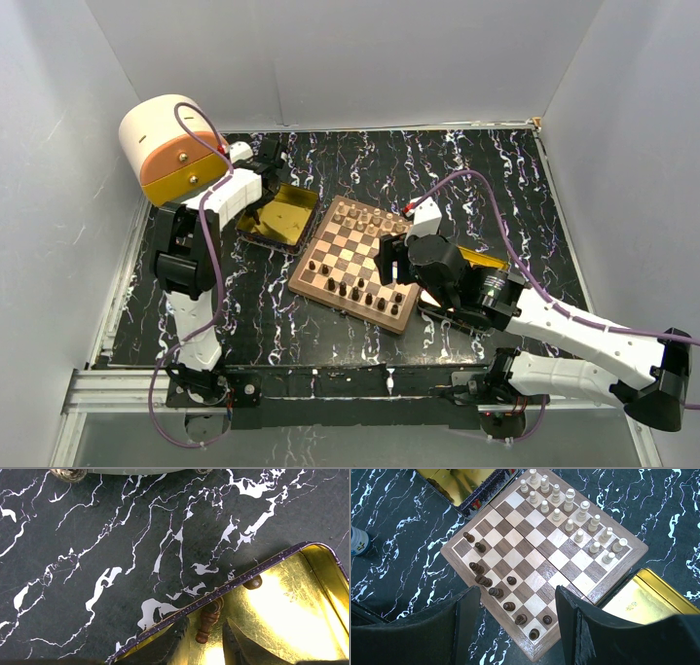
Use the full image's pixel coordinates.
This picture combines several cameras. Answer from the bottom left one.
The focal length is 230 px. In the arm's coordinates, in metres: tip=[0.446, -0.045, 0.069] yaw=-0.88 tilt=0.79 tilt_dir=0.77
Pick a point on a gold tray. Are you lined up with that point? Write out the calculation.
Gold tray: at (303, 619)
Going straight down, the gripper lands at: (209, 612)
Gap right in the picture ≈ 0.079 m
Gap up in the picture ≈ -0.005 m
Picture right, in the arm's axes = (cos(yaw), sin(yaw)) = (cos(-0.88), sin(-0.88)) = (0.637, -0.771)
Picture up, in the arm's axes = (-sin(yaw), cos(yaw)) = (0.771, 0.637)
Move = gap right · picture right + gap up · picture up = 0.079 · (0.637, -0.771) + (-0.005) · (0.771, 0.637) = (0.046, -0.064) m
Target = tip + move = (0.446, -0.045) + (0.046, -0.064) = (0.492, -0.109) m
Distance to move = √(0.046² + (-0.064)²) = 0.079 m
Lined up (within 0.02 m)? 0.079 ≥ 0.02, so no
